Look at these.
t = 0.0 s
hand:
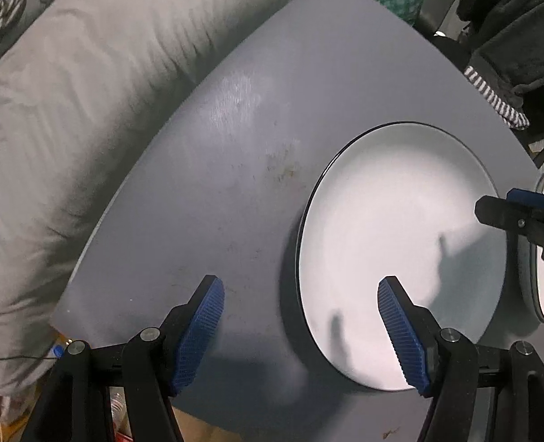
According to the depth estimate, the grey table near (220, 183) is 6.3 inches from the camera.
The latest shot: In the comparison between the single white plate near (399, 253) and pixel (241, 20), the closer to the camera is the single white plate near (399, 253).
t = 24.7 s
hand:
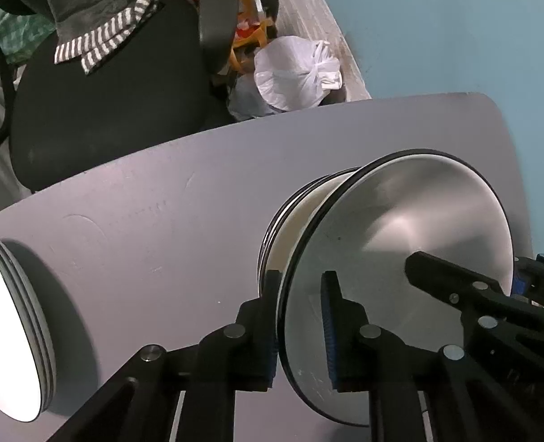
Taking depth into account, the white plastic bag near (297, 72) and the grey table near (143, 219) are 19.8 inches apart.
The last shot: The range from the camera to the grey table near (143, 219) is 7.4 inches.
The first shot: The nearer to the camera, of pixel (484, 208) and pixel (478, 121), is pixel (484, 208).
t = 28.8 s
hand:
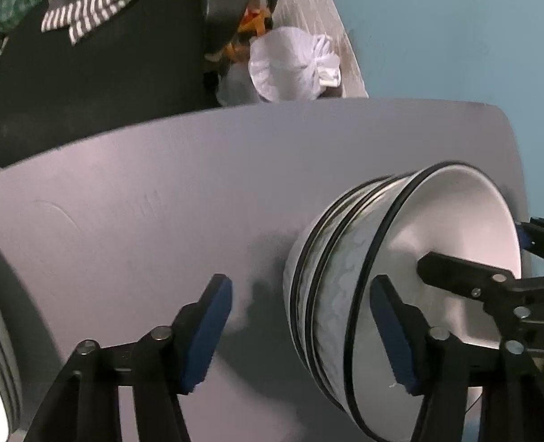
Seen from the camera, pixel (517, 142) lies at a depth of 8.9 inches.
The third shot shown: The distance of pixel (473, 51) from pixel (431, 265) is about 12.8 inches.
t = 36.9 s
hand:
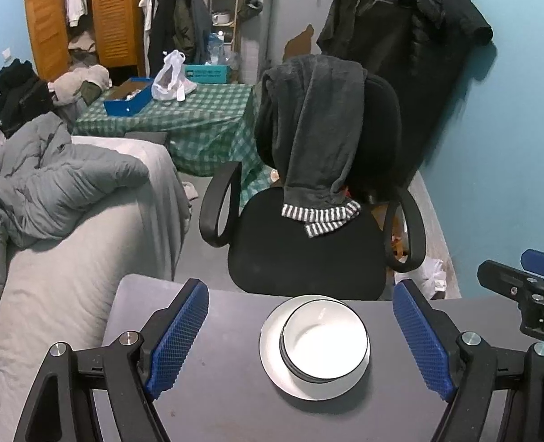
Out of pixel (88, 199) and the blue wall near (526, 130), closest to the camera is the blue wall near (526, 130).
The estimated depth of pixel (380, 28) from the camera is 26.9 inches.
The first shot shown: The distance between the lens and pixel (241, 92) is 6.5 inches.
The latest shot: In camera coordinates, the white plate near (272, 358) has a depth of 15.1 inches.
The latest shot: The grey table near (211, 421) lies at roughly 13.4 inches from the camera.
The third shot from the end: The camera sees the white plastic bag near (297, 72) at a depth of 21.4 inches.
